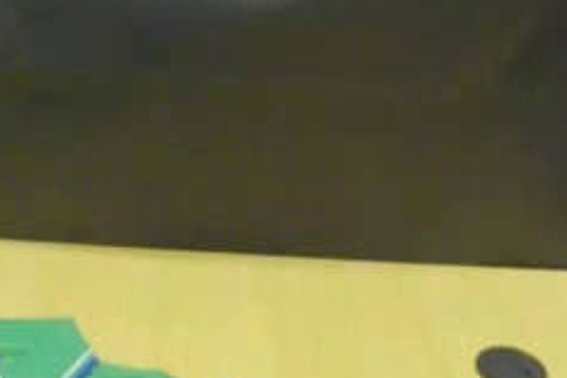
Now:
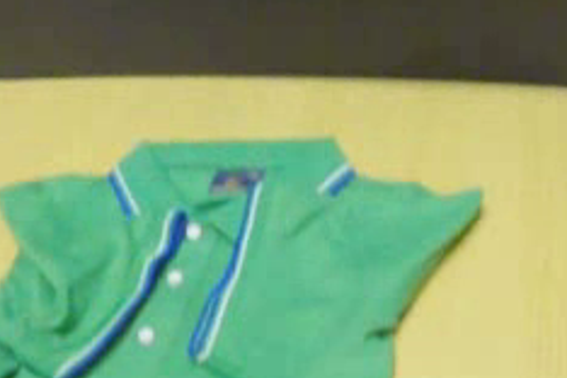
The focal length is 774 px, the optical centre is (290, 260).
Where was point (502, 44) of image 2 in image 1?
[241, 210]
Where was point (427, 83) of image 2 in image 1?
[158, 246]
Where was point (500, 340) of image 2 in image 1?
out of view
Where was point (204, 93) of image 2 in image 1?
out of view
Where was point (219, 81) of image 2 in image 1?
out of view
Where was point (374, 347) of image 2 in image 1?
out of view
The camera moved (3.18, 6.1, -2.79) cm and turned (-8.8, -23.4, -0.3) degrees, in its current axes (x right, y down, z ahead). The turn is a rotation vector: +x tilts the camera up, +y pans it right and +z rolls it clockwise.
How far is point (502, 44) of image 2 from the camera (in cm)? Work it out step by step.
Same point in image 1: (241, 210)
Lens distortion: too large to triangulate
Depth by eye ≈ 57.8 cm
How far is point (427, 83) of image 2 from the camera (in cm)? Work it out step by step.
Same point in image 1: (158, 246)
Lens distortion: too large to triangulate
Depth by eye ≈ 63.0 cm
